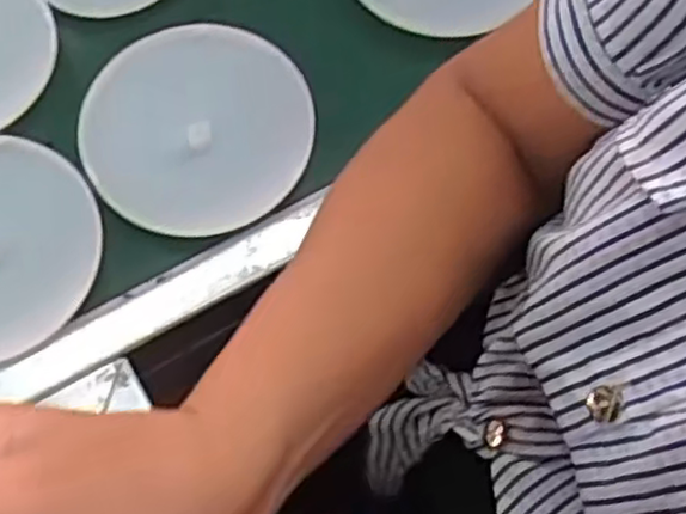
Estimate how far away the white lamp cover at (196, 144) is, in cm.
43.5
